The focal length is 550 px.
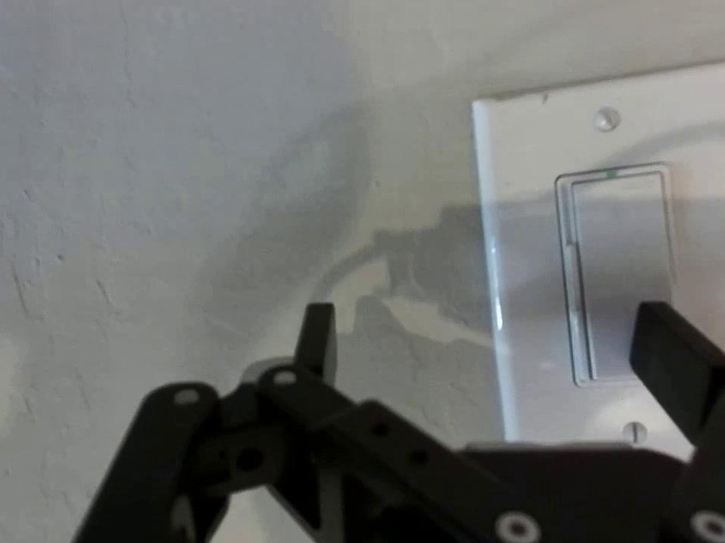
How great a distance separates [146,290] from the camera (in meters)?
0.216

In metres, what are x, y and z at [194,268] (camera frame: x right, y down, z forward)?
(-0.063, -0.001, 0.211)

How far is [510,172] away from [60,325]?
0.182 meters

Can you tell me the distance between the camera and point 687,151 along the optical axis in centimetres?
16.4

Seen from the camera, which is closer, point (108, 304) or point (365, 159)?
point (365, 159)

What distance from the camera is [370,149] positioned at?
0.637 feet

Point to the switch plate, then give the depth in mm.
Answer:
(612, 259), 168 mm

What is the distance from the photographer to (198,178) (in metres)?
0.209

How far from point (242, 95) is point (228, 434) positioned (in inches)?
5.35

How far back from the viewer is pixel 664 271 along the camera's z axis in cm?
16.5

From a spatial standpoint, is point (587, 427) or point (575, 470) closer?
point (575, 470)

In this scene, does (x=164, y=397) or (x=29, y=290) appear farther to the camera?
(x=29, y=290)

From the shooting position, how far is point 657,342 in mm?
145

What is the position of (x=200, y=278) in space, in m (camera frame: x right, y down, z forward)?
(-0.060, 0.003, 0.210)

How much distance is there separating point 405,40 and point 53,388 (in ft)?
0.624

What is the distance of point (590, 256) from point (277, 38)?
0.434 feet

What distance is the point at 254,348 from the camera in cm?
20.6

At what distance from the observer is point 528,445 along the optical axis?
98 mm
